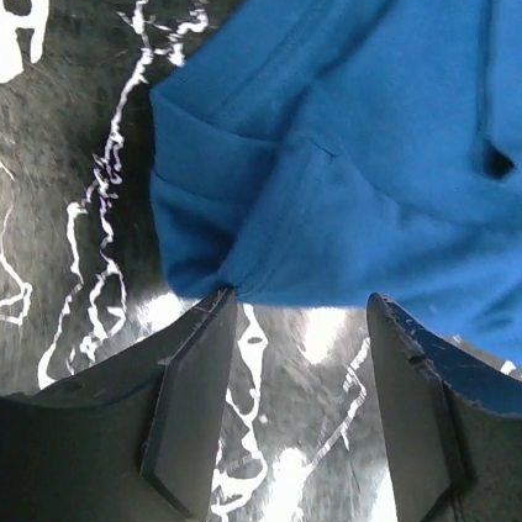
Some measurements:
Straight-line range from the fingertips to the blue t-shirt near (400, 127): 7.9 cm.
